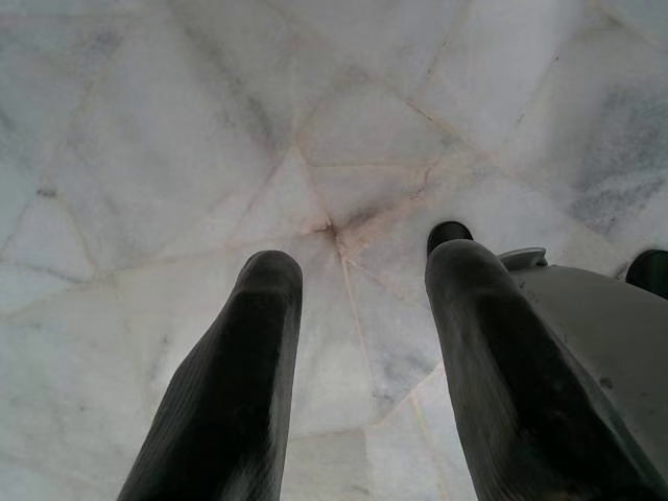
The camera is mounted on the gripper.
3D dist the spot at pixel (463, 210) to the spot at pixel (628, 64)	29.9 cm
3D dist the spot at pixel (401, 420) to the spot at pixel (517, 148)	43.8 cm
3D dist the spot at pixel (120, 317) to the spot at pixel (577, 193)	72.1 cm
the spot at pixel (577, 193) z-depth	59.9 cm
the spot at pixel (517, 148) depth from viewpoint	60.0 cm
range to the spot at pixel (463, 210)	61.2 cm
